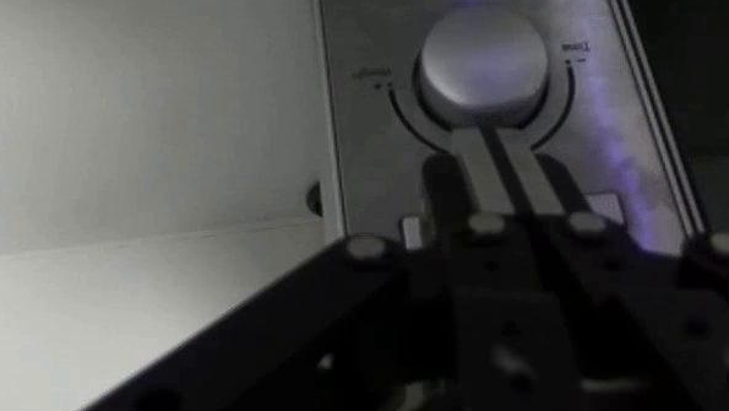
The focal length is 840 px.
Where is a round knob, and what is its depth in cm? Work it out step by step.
Location: (484, 49)
Endpoints: (418, 67), (547, 67)
Size in the image = 547 - 418 = 129 px
Physical size: about 3.0 cm
Distance = focal length * physical size / size in the image = 840 * 3.0 / 129 = 19.5 cm
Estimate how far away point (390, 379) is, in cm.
11.8
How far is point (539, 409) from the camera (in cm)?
8.3
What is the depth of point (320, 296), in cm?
11.0
